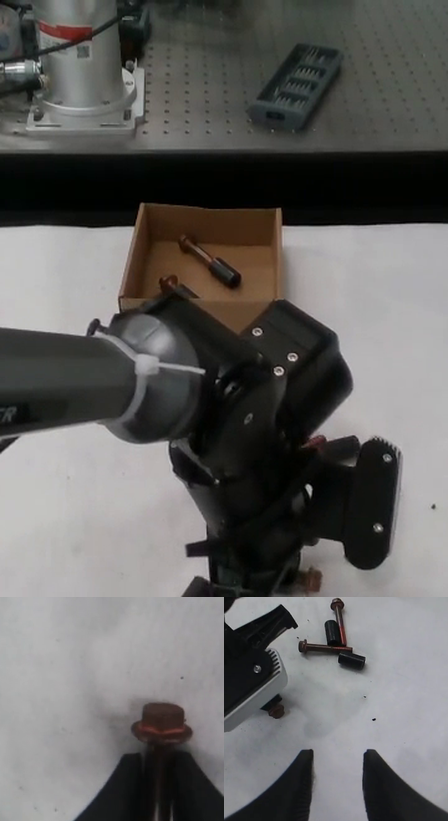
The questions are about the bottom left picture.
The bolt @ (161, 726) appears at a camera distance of 10.9 centimetres.
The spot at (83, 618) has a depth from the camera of 12.4 centimetres.
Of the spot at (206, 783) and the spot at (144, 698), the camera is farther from the spot at (144, 698).
